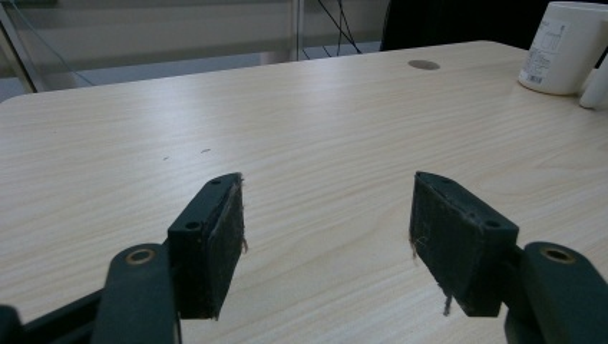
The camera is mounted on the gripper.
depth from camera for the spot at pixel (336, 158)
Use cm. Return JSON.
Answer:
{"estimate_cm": 25.3}
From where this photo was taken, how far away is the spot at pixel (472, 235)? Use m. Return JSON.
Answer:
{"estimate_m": 0.071}
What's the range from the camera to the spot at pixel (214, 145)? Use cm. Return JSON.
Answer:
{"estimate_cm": 26.0}
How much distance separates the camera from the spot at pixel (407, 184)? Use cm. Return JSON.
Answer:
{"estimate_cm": 23.0}
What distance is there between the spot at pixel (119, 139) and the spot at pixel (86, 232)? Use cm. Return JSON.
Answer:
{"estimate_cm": 10.7}
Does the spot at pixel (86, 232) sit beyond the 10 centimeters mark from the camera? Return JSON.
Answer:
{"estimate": true}
